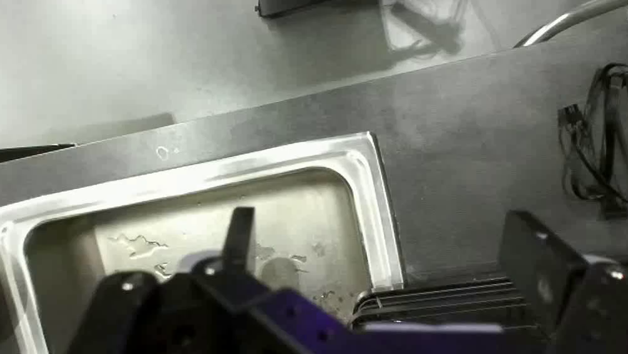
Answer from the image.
Q: Depth of the steel sink seen at (178, 186) from the viewer (inches)?
A: 23.7 in
Q: Which would the camera see as farther away: the point at (309, 227) or the point at (311, 147)?
A: The point at (309, 227)
Q: Does the point at (326, 206) or the point at (579, 202) sit farther from the camera?
A: The point at (326, 206)
